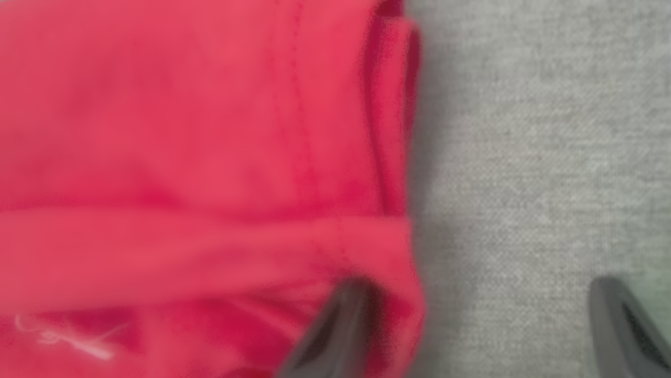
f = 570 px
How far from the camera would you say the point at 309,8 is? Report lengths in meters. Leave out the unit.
0.106
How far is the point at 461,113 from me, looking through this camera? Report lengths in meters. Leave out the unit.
0.111
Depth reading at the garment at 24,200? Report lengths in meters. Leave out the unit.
0.151
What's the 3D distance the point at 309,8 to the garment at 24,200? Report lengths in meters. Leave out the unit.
0.089
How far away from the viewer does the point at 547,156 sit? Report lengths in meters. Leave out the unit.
0.102
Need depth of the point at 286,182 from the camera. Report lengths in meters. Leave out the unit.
0.110
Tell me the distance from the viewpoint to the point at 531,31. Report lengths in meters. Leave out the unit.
0.107
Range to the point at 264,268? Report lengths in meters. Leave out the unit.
0.110
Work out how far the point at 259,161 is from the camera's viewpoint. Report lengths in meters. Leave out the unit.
0.112
